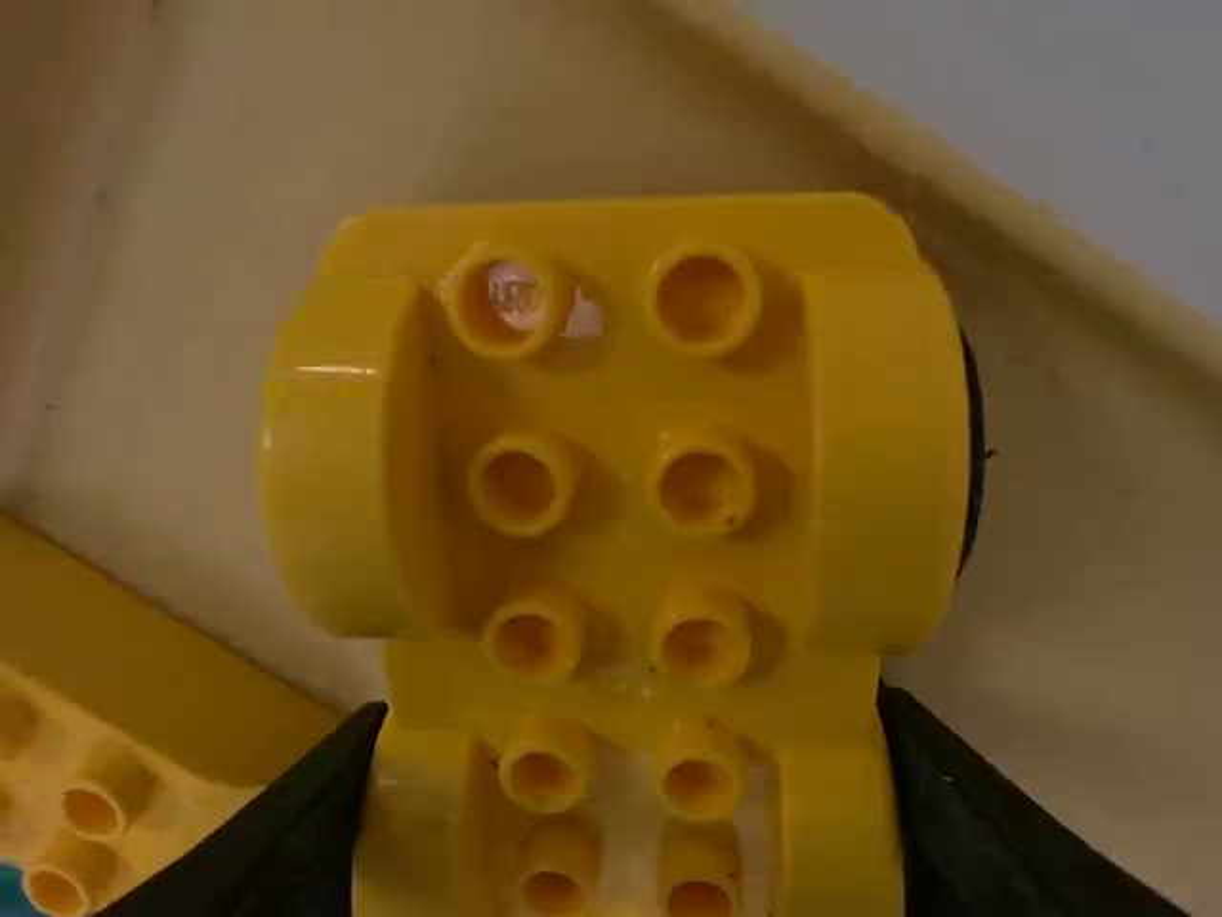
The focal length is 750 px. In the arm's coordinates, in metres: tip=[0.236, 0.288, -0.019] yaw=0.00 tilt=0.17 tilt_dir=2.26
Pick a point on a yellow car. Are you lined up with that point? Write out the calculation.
Yellow car: pixel (613, 442)
Going straight down, the gripper lands at: (631, 736)
Gap right in the image ≈ 0.000 m
Gap up in the image ≈ 0.045 m
Image right, in the arm's axes = (cos(yaw), sin(yaw)) = (cos(0.00), sin(0.00)) = (1.000, 0.000)
Image up, in the arm's axes = (-sin(yaw), cos(yaw)) = (0.000, 1.000)
Move = gap right × image right + gap up × image up = 0.000 × (1.000, 0.000) + 0.045 × (0.000, 1.000) = (0.000, 0.045) m
New position = tip + move = (0.236, 0.288) + (0.000, 0.045) = (0.236, 0.333) m
Length of the move = √(0.000² + 0.045²) = 0.045 m
Lined up (within 0.02 m)? 0.045 ≥ 0.02, so no
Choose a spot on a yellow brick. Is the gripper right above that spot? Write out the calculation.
Yellow brick: pixel (144, 719)
Going straight down, the gripper lands at: (631, 736)
Gap right in the image ≈ -0.059 m
Gap up in the image ≈ 0.006 m
Image right, in the arm's axes = (cos(yaw), sin(yaw)) = (cos(0.00), sin(0.00)) = (1.000, 0.000)
Image up, in the arm's axes = (-sin(yaw), cos(yaw)) = (0.000, 1.000)
Move = gap right × image right + gap up × image up = -0.059 × (1.000, 0.000) + 0.006 × (0.000, 1.000) = (-0.059, 0.006) m
New position = tip + move = (0.236, 0.288) + (-0.059, 0.006) = (0.177, 0.294) m
Length of the move = √((-0.059)² + 0.006²) = 0.059 m
Lined up (within 0.02 m)? 0.059 ≥ 0.02, so no
